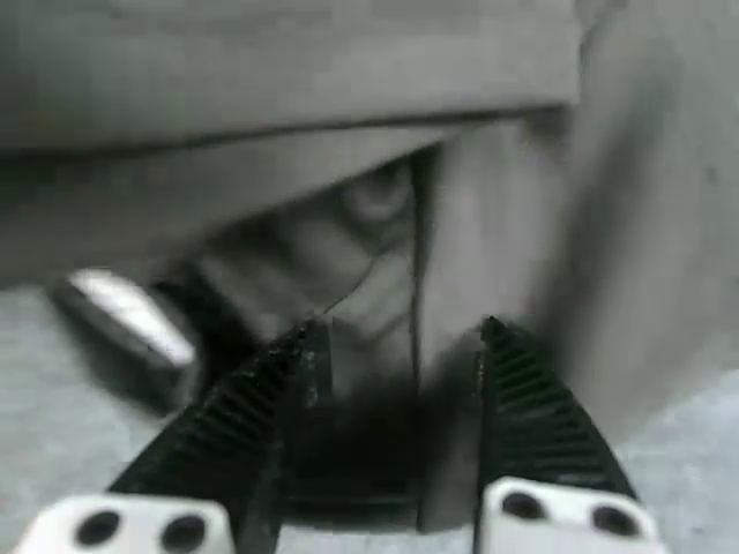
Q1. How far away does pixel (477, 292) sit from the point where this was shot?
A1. Maybe 12.2 cm.

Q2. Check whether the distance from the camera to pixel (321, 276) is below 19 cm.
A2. yes

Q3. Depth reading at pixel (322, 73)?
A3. About 10.2 cm.

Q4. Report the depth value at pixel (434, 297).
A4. It's about 12.1 cm away.

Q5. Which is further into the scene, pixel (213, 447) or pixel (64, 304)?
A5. The more distant is pixel (64, 304).

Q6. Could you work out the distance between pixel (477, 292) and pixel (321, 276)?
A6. roughly 3.6 cm

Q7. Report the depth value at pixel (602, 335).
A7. 12.1 cm.

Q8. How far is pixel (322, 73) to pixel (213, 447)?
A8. My estimate is 7.2 cm.

